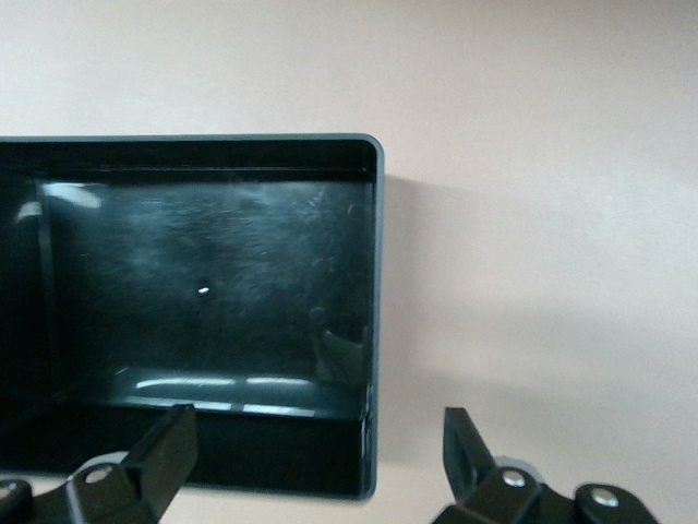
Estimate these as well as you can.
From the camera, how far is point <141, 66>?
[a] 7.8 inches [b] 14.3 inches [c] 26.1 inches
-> [b]
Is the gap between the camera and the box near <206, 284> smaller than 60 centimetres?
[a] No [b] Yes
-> [b]
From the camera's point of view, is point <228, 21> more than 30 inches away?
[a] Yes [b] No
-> [b]
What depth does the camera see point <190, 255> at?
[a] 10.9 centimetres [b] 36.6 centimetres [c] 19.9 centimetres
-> [b]
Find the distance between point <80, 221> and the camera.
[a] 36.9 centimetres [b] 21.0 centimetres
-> [a]
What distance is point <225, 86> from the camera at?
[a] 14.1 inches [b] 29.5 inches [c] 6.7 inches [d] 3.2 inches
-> [a]
